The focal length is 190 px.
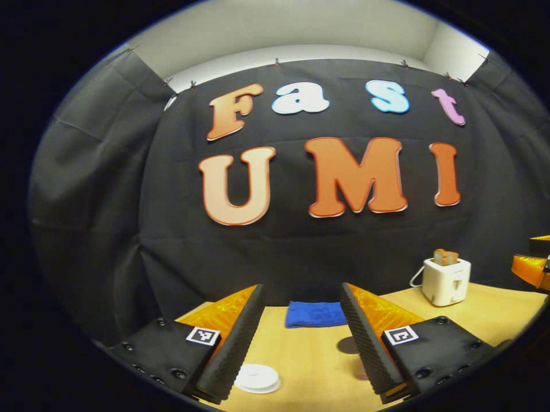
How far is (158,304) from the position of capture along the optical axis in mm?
619

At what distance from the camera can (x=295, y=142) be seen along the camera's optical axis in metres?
0.633

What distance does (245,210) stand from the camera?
0.659 metres

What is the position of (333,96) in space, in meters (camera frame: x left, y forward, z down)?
(-0.234, 0.633, -0.544)

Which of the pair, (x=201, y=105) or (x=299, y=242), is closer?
(x=299, y=242)

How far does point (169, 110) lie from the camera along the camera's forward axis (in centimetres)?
83.1

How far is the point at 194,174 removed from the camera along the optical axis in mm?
727

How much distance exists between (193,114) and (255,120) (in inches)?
15.36

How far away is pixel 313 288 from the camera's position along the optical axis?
591mm

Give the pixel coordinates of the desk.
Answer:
(303, 355)

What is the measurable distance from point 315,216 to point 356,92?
652 mm

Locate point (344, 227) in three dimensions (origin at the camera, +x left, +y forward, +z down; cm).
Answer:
(-23.3, 58.6, 8.3)

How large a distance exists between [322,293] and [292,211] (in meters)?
0.360

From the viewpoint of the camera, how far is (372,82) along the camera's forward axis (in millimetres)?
592

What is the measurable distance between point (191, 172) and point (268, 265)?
1.773ft

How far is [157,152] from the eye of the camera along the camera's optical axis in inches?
30.17

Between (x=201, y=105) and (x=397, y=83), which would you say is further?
(x=201, y=105)

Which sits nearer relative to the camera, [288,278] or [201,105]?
[288,278]
